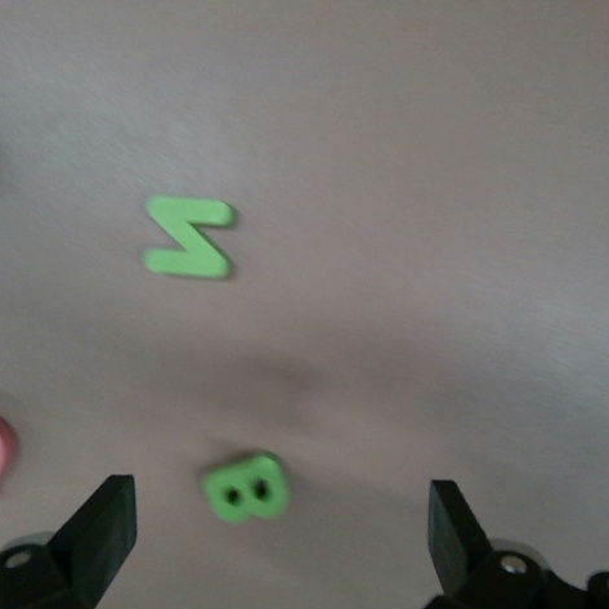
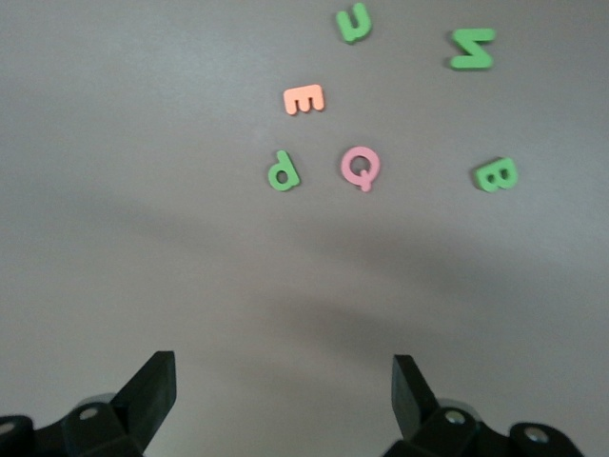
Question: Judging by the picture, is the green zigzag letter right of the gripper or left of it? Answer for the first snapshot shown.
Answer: left

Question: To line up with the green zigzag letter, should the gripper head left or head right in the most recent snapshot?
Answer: right

